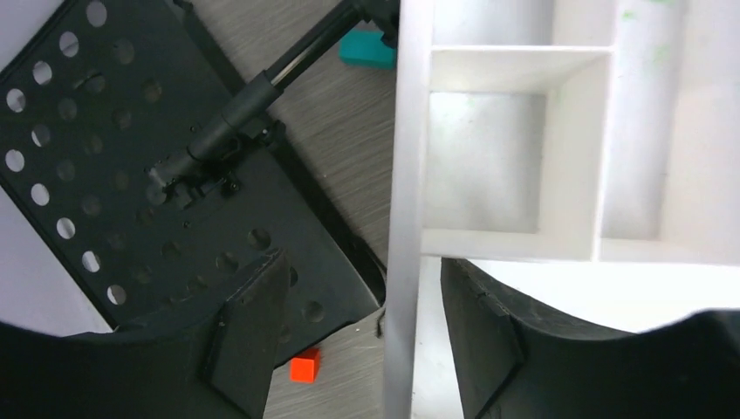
(1) How far laterally do the gripper fingers have to travel to be aligned with the small block near (304, 364)? Roughly is fine.
Solution: 6 cm left
(2) Should the TCP slide left or right to align with the perforated plate near (114, 87)?
Solution: left
(3) I'd like the distance from the camera to the small block near (304, 364). Roughly is fine.
Solution: 37 cm
(4) How far ahead along the tool axis is the perforated plate near (114, 87) from the TCP? Roughly is fine.
Solution: 24 cm
